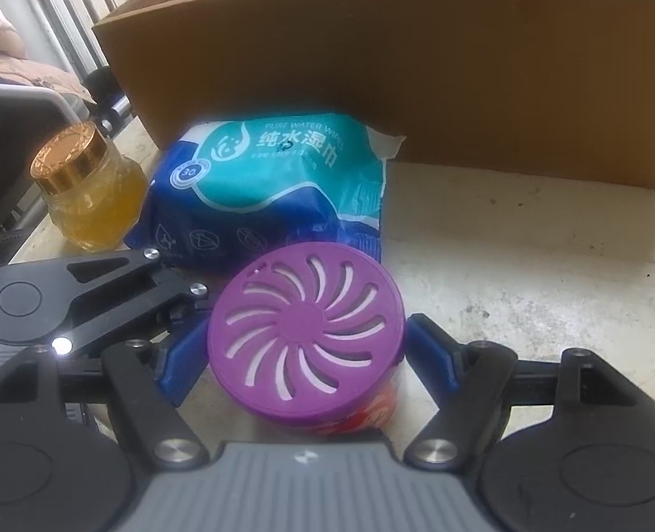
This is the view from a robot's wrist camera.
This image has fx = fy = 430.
Query: Does the gap between the lens and the pale table at pixel (564, 272) exceed 10 centimeters? Reply YES or NO.
Result: YES
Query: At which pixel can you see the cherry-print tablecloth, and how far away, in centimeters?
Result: Not visible
Query: From this vantage point, how far off is pixel (654, 26)?
Result: 14.5 centimeters
Query: Locate a purple slotted lid and estimate the distance from the camera (centimeters).
Result: (305, 330), 12.3 centimeters
